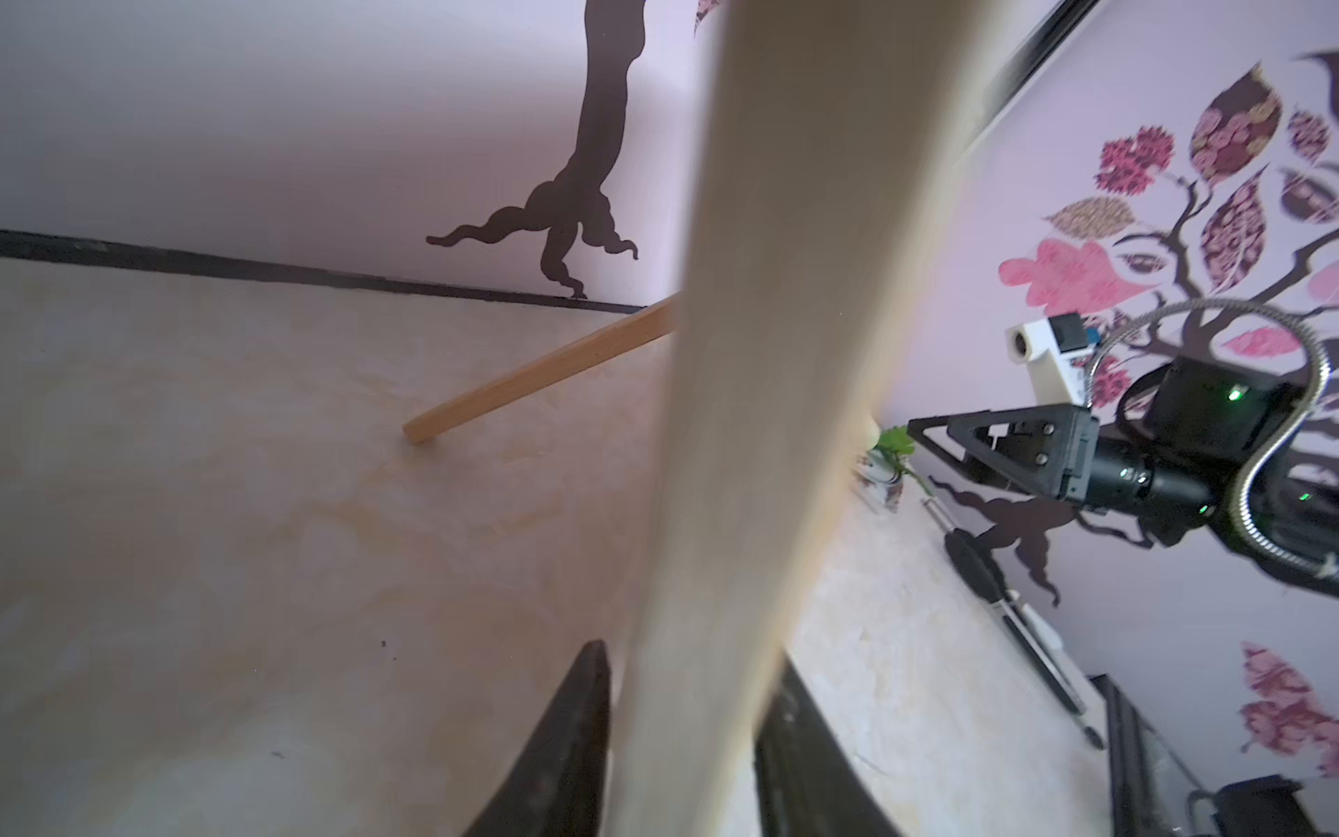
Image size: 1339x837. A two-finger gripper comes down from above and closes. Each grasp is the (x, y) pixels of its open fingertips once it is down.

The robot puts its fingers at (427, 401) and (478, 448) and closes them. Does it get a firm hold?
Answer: Yes

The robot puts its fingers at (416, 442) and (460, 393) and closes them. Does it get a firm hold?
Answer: Yes

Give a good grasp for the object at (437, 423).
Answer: [[422, 395], [485, 453]]

